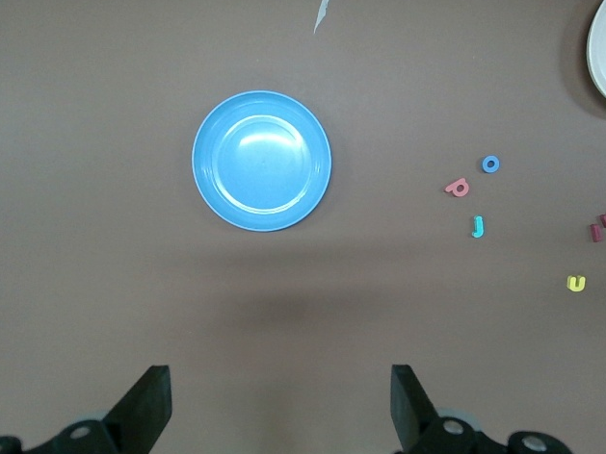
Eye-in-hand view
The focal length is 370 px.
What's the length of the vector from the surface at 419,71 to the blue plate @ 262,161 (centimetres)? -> 26.1
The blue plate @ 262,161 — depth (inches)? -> 21.8
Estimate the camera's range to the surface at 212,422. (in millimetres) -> 620
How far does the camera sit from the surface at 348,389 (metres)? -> 0.609
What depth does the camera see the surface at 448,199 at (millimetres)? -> 563
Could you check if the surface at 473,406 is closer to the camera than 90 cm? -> Yep.
